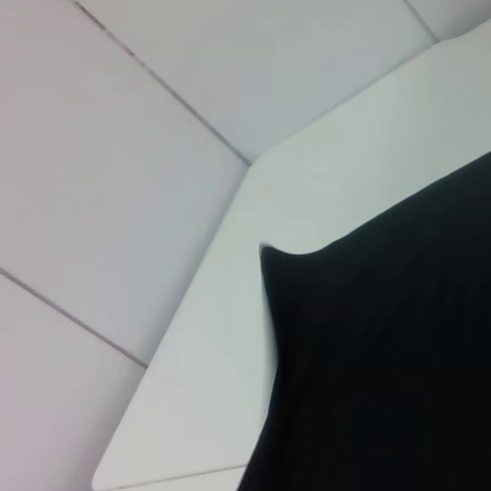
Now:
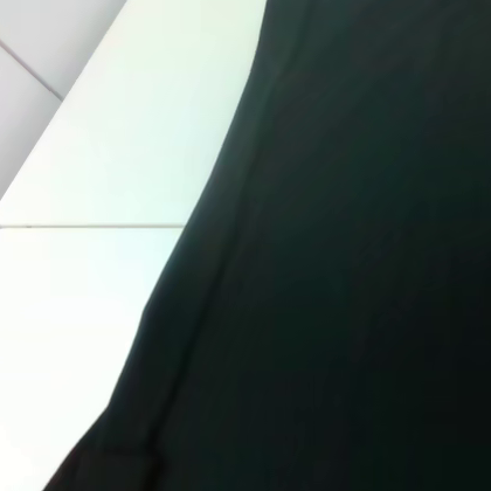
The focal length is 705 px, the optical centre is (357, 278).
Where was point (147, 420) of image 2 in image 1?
out of view
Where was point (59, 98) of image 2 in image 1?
[143, 366]
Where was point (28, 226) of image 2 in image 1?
[121, 488]
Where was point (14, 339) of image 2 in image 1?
out of view
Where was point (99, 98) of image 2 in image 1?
[177, 359]
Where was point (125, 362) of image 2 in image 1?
out of view
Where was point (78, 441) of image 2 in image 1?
out of view
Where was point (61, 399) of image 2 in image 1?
out of view
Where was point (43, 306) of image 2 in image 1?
out of view
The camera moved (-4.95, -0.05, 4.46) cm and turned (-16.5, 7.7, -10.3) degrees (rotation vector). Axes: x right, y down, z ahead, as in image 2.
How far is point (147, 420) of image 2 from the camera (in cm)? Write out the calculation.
In image 1: out of view, so can't triangulate
Estimated depth: about 48.3 cm
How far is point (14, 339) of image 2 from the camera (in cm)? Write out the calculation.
In image 1: out of view, so can't triangulate
Estimated depth: about 62.8 cm
